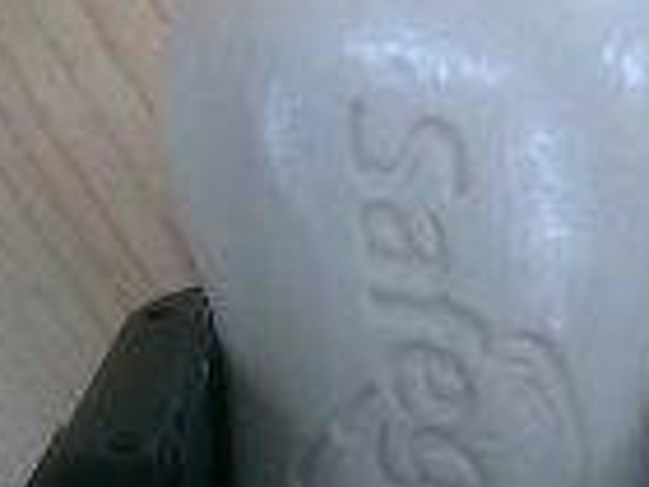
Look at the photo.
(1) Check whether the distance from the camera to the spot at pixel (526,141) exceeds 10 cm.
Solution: No
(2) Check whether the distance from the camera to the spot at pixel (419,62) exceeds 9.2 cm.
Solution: No
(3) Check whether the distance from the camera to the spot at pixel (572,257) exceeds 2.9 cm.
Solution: Yes
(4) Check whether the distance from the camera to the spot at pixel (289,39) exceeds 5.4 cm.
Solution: Yes
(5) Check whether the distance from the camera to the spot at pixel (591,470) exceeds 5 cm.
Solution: Yes
